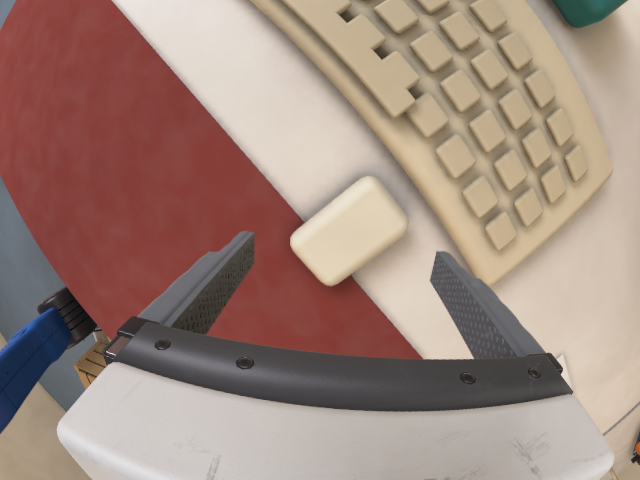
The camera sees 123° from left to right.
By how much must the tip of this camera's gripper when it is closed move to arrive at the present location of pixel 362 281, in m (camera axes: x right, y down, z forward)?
(0.029, 0.033, 0.114)

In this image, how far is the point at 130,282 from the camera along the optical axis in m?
0.343

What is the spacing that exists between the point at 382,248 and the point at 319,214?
0.226 ft

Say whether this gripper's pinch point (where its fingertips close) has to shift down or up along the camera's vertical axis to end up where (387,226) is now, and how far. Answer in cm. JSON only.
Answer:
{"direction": "up", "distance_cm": 2.5}

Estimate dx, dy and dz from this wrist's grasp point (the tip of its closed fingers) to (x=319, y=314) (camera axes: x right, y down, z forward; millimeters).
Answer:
(-18, 73, 127)

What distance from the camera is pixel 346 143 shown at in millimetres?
277

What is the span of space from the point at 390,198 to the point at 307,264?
0.103m

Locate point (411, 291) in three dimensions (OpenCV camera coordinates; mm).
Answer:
(103, 58, 322)

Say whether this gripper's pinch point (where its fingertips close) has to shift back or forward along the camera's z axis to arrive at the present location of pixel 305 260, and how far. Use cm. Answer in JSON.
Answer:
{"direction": "forward", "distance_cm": 8.3}

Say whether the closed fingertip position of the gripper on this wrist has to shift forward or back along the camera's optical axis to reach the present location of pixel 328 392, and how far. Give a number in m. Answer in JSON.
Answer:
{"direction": "back", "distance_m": 0.145}

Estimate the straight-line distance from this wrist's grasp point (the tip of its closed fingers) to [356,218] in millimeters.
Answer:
73

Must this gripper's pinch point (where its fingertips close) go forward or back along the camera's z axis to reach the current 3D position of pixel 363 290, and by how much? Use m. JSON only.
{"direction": "forward", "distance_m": 0.114}

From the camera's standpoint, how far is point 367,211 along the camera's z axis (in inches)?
10.57

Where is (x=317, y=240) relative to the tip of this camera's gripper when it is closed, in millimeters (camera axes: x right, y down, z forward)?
(-20, -12, 73)

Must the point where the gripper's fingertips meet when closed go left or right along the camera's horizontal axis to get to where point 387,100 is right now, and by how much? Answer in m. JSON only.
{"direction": "right", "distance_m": 0.038}

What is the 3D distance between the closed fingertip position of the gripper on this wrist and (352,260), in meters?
0.079

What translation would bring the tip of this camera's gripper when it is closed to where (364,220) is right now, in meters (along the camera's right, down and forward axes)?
(0.023, -0.030, 0.064)

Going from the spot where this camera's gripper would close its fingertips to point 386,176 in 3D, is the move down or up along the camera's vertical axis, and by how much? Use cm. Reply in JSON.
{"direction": "up", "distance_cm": 7.5}

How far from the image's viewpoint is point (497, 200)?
0.812 ft

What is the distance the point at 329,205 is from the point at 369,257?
0.208ft
